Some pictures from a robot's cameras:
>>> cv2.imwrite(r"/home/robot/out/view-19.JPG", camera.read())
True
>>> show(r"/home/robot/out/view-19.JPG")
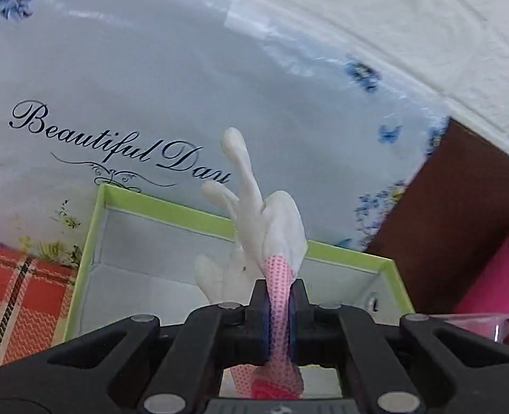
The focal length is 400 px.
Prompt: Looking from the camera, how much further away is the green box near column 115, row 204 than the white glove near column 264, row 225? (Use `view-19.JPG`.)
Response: The green box near column 115, row 204 is farther by 13.9 cm.

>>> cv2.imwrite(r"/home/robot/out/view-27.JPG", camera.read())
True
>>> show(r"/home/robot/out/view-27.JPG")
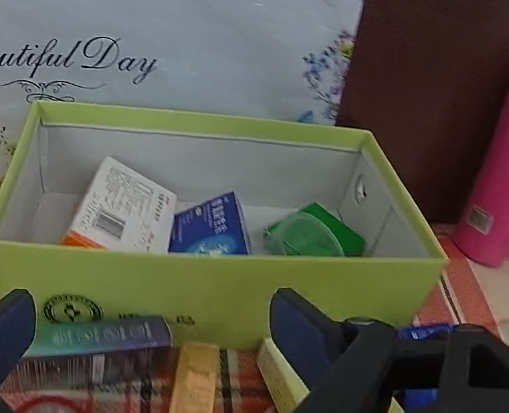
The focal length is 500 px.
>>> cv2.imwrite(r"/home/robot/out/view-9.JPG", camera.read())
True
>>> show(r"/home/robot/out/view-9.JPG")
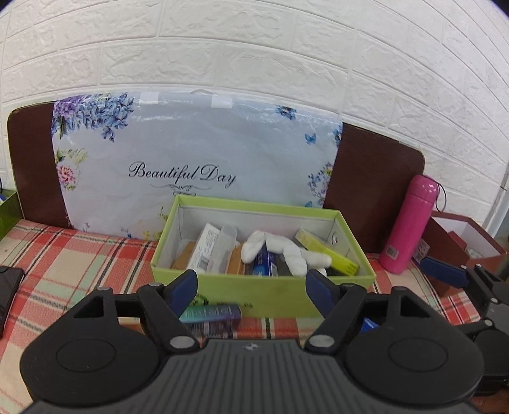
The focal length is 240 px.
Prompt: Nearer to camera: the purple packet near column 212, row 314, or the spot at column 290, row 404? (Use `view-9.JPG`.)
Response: The spot at column 290, row 404 is in front.

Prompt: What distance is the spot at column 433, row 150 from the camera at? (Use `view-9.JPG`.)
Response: 37.9 cm from the camera.

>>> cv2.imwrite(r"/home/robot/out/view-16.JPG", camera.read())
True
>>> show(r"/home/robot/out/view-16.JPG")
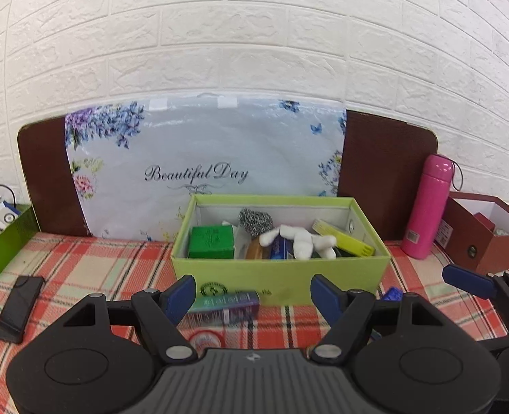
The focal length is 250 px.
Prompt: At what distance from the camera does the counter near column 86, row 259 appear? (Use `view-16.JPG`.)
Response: 38.3 cm, roughly.

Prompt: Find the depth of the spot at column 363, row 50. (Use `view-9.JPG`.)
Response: Estimated at 28.2 cm.

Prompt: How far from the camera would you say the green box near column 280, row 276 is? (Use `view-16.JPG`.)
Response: The depth is 29.7 cm.

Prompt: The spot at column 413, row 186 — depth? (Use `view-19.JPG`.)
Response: Around 33.8 cm.

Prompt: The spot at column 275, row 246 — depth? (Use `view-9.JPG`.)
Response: 32.2 cm, roughly.

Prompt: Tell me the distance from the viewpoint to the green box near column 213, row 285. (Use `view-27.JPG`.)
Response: The camera is 27.6 cm from the green box near column 213, row 285.

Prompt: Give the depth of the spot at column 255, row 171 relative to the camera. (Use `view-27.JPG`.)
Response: Close to 42.1 cm.

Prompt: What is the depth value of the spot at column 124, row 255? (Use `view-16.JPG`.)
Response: Approximately 40.3 cm.

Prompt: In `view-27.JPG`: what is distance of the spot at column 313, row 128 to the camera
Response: It's about 40.7 cm away.

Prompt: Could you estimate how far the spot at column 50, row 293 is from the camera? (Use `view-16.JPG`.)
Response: Close to 29.7 cm.

